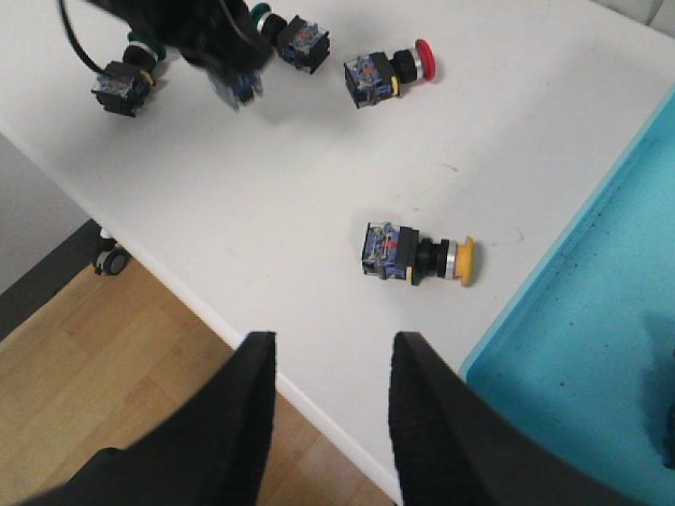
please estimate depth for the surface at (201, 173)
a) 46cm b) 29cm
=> a)
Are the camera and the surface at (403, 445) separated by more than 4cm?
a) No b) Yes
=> b)
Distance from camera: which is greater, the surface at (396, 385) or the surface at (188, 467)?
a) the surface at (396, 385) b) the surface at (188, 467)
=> a)
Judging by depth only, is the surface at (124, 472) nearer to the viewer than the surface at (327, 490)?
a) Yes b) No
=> a)
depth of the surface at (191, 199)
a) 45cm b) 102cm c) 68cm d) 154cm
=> a)
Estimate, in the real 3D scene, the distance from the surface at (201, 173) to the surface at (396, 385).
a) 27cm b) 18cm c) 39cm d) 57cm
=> c)
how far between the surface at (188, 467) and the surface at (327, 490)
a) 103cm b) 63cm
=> a)
